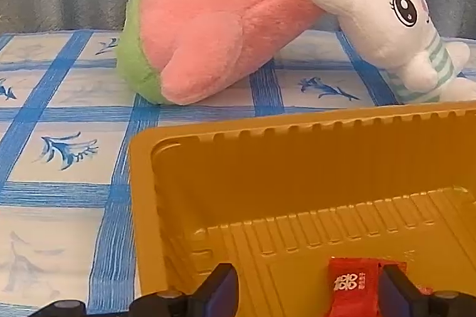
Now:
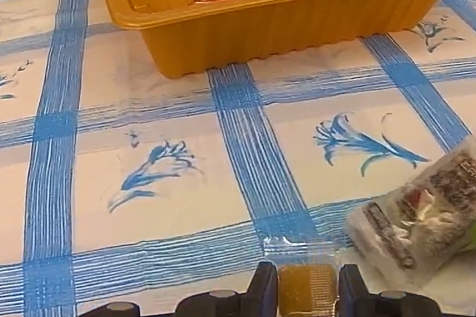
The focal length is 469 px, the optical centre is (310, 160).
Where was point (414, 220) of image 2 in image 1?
out of view
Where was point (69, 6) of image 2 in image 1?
[109, 259]
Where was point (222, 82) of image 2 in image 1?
out of view
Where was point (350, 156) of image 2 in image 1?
out of view
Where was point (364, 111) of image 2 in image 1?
out of view
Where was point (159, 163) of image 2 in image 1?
out of view
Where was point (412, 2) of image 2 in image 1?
out of view
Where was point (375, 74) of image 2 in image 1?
out of view
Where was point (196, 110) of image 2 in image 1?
out of view
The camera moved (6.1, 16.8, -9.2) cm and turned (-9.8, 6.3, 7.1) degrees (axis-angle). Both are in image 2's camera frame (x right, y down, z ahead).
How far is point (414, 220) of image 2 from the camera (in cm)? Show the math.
Match in image 1: out of view, so can't triangulate
Estimated depth ~ 20.7 cm
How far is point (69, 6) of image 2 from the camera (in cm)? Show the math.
Match in image 1: (109, 259)
Lens distortion: too large to triangulate
Estimated depth ~ 35.6 cm
